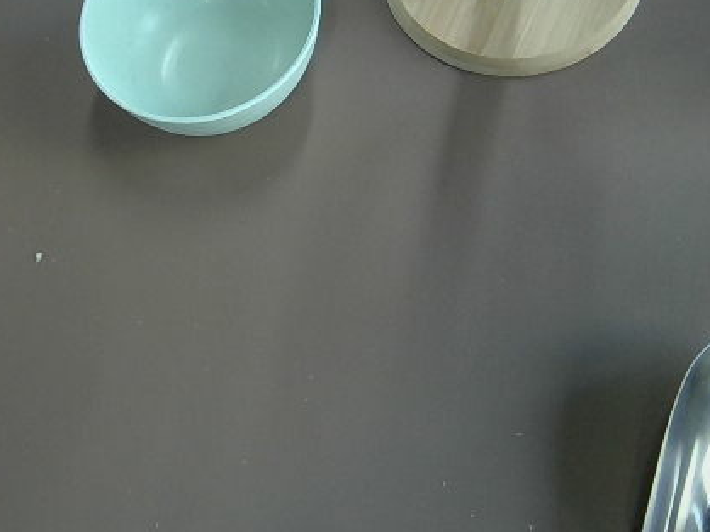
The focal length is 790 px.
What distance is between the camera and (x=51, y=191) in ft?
1.478

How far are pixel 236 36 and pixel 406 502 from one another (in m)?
0.277

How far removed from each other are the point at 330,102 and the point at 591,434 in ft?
0.739

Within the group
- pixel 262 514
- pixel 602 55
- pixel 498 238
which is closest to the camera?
pixel 262 514

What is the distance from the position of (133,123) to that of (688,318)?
32.1cm

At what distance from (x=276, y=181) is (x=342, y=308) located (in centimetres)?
8.4

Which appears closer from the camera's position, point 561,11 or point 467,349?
point 467,349

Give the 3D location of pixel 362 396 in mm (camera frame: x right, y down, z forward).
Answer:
(4, 66, 403)

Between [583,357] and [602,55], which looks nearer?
[583,357]

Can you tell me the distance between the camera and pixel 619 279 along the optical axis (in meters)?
0.412

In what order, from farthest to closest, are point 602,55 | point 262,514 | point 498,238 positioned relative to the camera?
point 602,55
point 498,238
point 262,514

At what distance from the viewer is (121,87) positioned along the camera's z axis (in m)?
0.427

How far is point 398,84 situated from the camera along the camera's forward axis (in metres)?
0.454

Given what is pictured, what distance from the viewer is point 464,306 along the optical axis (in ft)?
1.357

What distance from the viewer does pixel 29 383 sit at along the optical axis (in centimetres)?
41.7

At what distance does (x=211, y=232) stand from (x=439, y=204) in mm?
127

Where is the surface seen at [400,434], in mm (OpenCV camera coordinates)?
(22, 83, 397)

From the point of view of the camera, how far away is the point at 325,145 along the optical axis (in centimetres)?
44.7

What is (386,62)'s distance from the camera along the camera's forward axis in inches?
18.09

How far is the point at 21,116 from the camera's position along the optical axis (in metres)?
0.468

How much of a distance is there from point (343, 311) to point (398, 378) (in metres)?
0.044

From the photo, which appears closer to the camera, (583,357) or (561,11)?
(583,357)

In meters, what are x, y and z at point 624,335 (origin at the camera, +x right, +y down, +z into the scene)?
(0.132, 0.034, 0.404)
